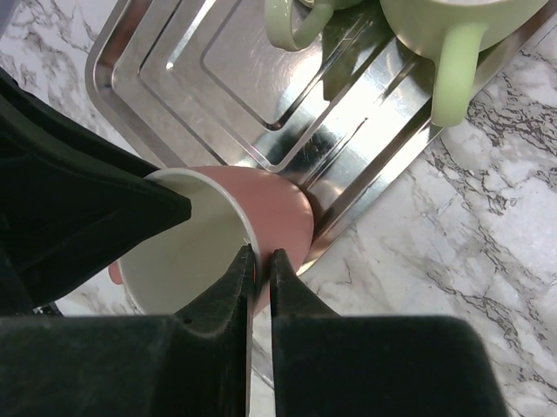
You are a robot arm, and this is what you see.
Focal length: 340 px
<question>If the photo were flipped vertically, which side would the mug near (447, 32) be on, left or right? Format: JSON</question>
<answer>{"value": "right"}</answer>
<question>Would the NumPy slice img[:, img.shape[1] // 2:] include the part of the metal tray near (186, 76)? Format: JSON</question>
<answer>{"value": "no"}</answer>
